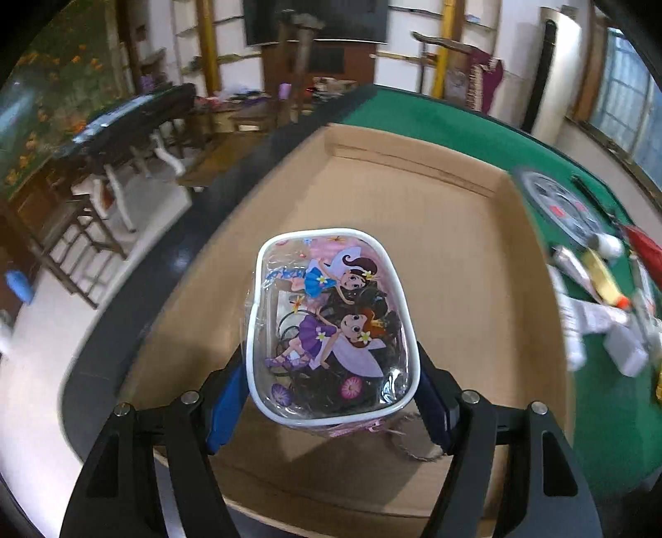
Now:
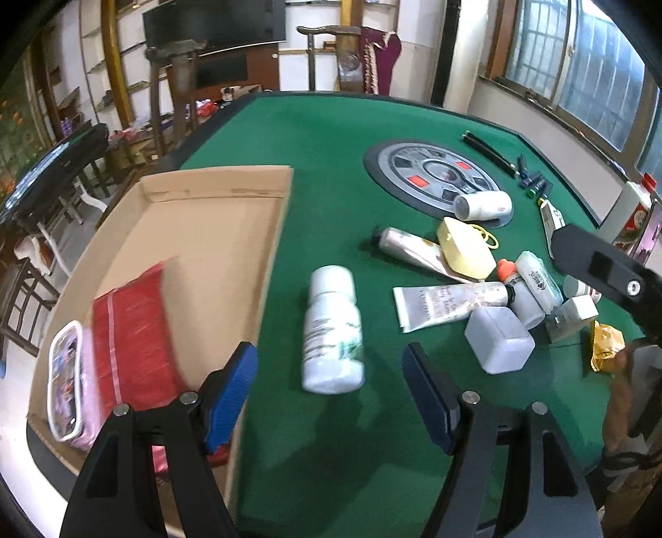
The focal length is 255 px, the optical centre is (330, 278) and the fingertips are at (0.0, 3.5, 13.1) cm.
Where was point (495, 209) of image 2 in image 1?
[612, 251]
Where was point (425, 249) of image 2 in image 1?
[582, 271]
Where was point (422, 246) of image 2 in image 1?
[581, 268]
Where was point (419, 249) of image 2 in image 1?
[580, 270]
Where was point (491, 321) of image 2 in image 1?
[627, 335]
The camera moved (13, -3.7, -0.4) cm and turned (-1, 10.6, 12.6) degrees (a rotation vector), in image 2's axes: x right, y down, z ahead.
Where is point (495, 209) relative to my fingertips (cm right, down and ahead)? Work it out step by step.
In image 1: (612, 251)
Lens distortion: too large to triangulate
Depth ≈ 23.7 cm
Right of the camera ≈ 18.7 cm
Down from the camera ≈ -7.8 cm
Offset = (right, down, depth) - fingertips = (18.7, -7.8, 23.7) - (0.0, 3.5, 13.1) = (18.7, -11.3, 10.6) cm
Would the fingertips close on that exact spot? no
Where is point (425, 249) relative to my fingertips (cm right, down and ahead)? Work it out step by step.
In image 1: (582, 271)
Lens distortion: too large to triangulate
Depth ≈ 20.4 cm
Right of the camera ≈ 8.0 cm
Down from the camera ≈ -2.4 cm
Offset = (right, down, depth) - fingertips = (8.0, -2.4, 20.4) - (0.0, 3.5, 13.1) = (8.0, -5.9, 7.3) cm
Would the fingertips close on that exact spot? no
